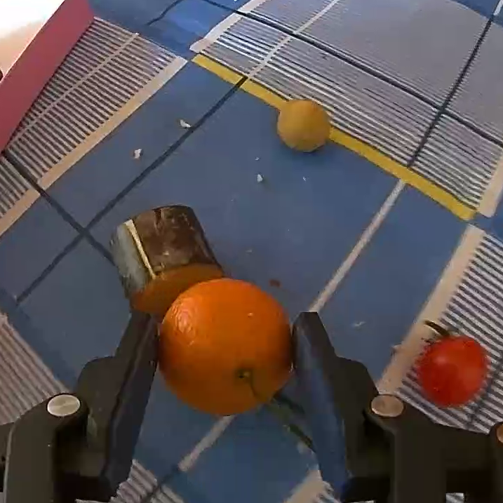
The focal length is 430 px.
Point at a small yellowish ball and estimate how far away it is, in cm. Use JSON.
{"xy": [304, 121], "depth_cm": 18.2}
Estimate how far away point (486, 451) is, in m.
0.06
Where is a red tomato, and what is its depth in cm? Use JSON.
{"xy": [452, 365], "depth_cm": 12.3}
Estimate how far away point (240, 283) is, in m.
0.13
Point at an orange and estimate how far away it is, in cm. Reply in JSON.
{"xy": [226, 333], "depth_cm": 11.4}
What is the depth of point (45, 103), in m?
0.23
